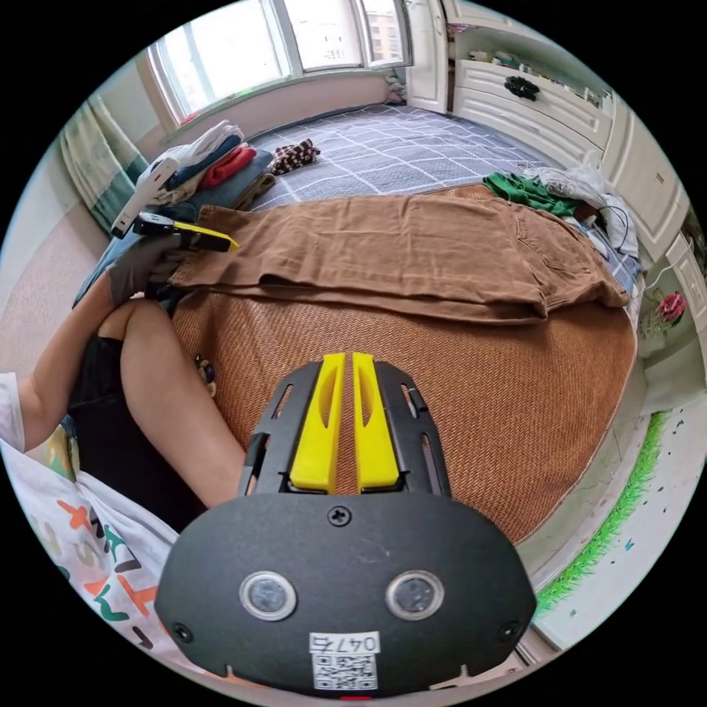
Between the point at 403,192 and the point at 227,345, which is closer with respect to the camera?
the point at 227,345

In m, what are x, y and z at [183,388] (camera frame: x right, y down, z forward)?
(-0.236, 0.041, 0.225)

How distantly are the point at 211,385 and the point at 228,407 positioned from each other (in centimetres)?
5.6

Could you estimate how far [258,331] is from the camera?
0.313m

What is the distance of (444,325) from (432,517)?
0.928 ft

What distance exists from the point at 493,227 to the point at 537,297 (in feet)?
0.804

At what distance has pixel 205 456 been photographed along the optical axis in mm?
202

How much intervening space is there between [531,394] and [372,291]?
11.41 inches

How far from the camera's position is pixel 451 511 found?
0.044 m

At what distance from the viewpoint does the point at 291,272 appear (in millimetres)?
328

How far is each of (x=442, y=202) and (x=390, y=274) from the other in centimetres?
30.5

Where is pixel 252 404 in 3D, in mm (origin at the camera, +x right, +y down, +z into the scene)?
(-149, 66, 274)

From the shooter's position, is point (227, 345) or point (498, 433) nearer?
point (498, 433)

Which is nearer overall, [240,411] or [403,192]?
[240,411]

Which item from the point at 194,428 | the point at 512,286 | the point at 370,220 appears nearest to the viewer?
the point at 194,428

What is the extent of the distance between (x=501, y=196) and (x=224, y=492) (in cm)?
87.9

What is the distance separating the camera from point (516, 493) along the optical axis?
187 mm

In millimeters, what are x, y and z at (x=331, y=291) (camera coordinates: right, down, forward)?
(-38, -108, 321)

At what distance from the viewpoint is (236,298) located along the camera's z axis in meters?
0.339

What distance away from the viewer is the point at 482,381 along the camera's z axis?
0.834 feet

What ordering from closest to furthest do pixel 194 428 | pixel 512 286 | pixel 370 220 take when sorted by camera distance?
1. pixel 194 428
2. pixel 512 286
3. pixel 370 220

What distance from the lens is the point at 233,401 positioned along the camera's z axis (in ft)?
0.917

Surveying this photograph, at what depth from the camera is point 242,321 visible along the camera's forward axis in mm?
322
